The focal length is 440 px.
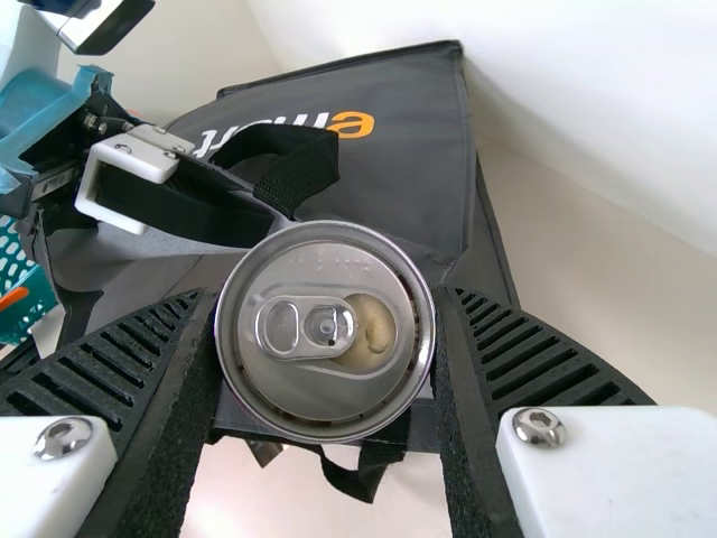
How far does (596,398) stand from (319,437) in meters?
0.059

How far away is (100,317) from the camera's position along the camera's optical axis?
0.820ft

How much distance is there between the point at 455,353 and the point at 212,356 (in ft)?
0.184

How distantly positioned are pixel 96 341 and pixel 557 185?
48.6 centimetres

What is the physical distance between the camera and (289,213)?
202mm

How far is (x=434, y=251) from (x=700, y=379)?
0.305 m

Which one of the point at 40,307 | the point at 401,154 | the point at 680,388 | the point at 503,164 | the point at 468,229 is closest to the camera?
the point at 468,229

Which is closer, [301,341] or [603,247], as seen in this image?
[301,341]

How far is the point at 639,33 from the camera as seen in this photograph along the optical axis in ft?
1.018

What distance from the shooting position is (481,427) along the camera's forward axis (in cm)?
7.0

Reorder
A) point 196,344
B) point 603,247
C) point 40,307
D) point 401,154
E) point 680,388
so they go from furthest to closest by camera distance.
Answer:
1. point 40,307
2. point 603,247
3. point 680,388
4. point 401,154
5. point 196,344

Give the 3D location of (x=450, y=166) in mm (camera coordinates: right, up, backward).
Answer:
(56, 63, -270)

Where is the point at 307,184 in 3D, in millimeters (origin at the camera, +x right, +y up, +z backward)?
(-26, 42, -222)

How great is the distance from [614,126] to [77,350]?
1.414ft

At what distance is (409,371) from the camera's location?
10.6 cm

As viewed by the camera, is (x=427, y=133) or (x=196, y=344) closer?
(x=196, y=344)

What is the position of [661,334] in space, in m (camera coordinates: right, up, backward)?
(0.264, -0.058, -0.380)

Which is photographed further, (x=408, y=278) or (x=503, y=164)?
(x=503, y=164)

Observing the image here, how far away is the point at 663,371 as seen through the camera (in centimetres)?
36.6

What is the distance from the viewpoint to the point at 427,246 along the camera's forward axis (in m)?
0.215

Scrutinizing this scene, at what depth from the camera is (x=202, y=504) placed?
0.417m

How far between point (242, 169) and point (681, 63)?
31.5cm

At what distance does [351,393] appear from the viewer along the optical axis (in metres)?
0.105
